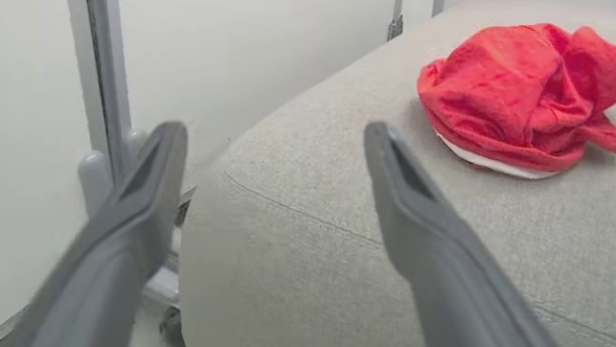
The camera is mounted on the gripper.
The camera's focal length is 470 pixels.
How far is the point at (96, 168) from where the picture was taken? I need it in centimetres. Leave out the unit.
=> 64.6
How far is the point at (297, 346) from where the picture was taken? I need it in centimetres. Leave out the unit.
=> 39.8
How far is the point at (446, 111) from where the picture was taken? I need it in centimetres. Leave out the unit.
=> 38.9
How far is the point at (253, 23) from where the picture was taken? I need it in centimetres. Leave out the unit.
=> 87.5
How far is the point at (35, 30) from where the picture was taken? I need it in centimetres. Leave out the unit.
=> 50.7
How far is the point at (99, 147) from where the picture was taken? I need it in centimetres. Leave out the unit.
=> 64.7
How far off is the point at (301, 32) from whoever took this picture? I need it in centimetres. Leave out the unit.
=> 104.8
